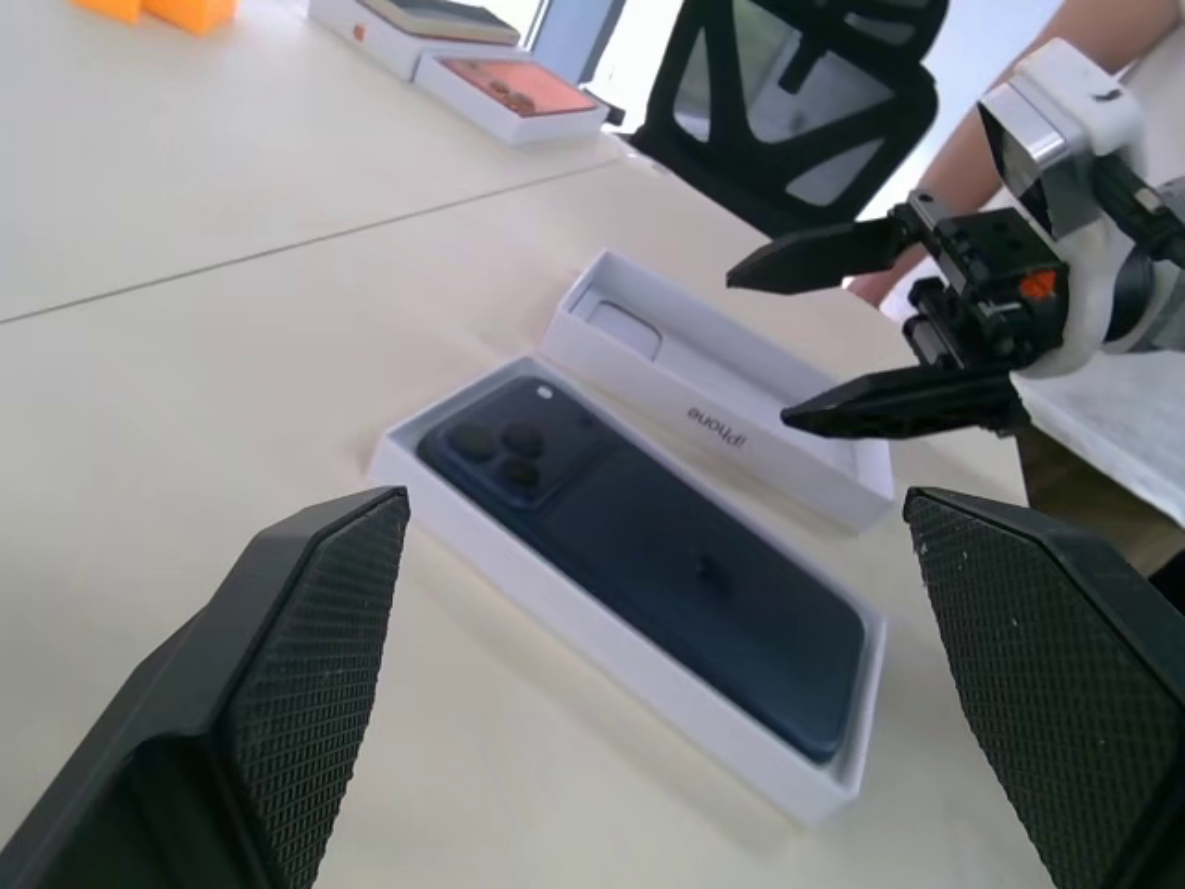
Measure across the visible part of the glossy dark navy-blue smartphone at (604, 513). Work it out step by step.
Actual size ≈ 15.4 cm
Edges: (465, 410), (851, 697)
Apparent size = √((851 - 465)² + (697 - 410)²) = 481 px
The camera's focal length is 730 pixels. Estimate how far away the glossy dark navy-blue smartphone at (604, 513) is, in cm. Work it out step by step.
Distance = focal length × actual size / apparent size = 730 × 15.4 / 481 = 23.4 cm
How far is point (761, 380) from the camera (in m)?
0.395
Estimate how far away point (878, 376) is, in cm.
26.6
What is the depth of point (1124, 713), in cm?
6.2
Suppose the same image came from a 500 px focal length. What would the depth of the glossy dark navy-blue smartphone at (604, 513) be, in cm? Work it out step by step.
Distance = focal length × actual size / apparent size = 500 × 15.4 / 481 = 16.0 cm
